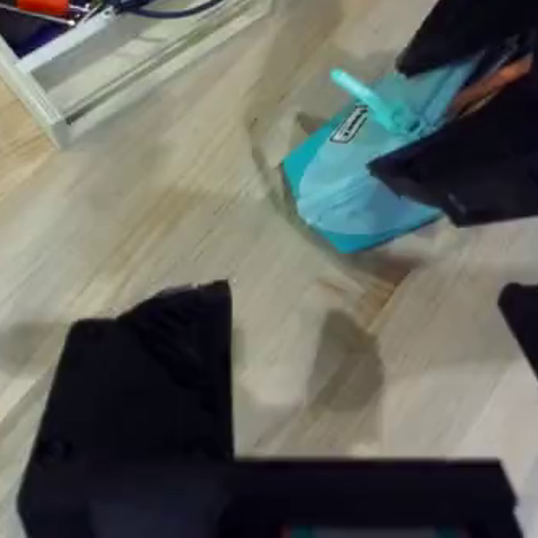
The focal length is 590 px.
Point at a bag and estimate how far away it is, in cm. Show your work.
Pixel: (356, 199)
Edges: (344, 253), (392, 72)
Span in pixels = √((392 - 344)² + (253 - 72)²) = 187 px
Actual span ≈ 11.6 cm
Distance = focal length × actual span / span in pixels = 590 × 11.6 / 187 = 36.6 cm
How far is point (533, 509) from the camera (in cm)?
37.4
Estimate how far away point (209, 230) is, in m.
0.38
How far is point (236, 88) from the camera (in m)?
0.40
